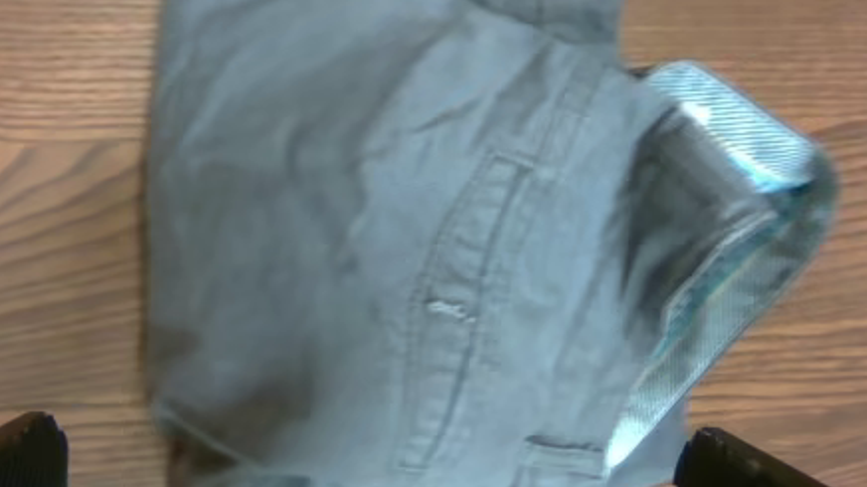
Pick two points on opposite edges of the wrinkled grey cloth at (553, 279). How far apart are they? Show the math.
Physical size ≈ 28.4 cm
Edge pixels: (150, 243), (774, 300)
Apparent size = √((774 − 150)² + (300 − 243)²) = 627 px
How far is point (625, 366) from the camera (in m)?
0.291
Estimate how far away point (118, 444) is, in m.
0.309
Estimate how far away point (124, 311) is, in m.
0.308
